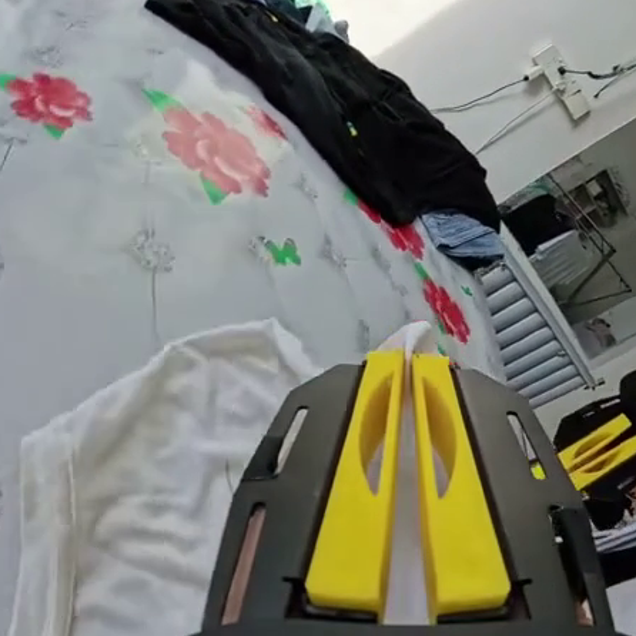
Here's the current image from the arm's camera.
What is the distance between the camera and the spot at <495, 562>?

Around 5.7 centimeters.

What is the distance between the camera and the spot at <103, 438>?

Around 17.2 centimeters.

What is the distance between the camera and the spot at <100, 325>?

Around 21.1 centimeters.

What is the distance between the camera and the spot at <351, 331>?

Around 38.7 centimeters.

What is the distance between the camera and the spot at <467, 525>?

Around 6.5 centimeters.

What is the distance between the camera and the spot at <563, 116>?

Around 129.6 centimeters.

